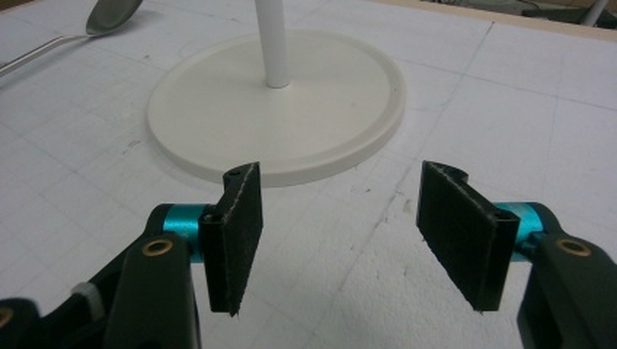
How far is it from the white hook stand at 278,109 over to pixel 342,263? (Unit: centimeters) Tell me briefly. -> About 12.6 cm.
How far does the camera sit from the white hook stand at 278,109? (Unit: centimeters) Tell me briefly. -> 23.5 cm.
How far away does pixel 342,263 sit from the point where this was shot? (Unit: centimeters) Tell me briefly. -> The camera is 16.0 cm from pixel 342,263.
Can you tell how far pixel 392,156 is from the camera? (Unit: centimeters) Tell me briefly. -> Somewhere near 21.2 cm.
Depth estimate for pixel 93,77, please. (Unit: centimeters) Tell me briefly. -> Close to 30.3 cm.
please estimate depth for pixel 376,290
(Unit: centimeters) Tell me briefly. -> Estimated at 15.0 cm.
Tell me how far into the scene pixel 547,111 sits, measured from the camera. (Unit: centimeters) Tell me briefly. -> Roughly 23.9 cm from the viewpoint.
